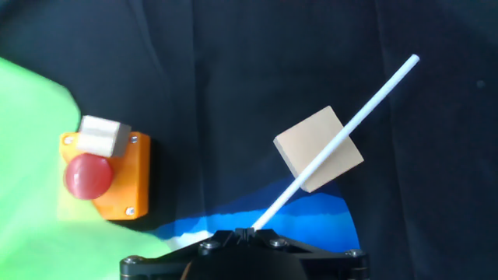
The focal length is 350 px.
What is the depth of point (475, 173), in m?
0.376
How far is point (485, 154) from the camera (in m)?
0.378
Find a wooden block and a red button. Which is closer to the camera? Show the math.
Wooden block: at (303, 140), depth ≈ 32.4 cm
Red button: at (89, 174), depth ≈ 29.3 cm
Comparison: 29.3 < 32.4
Closer: red button
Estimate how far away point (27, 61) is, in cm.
39.1
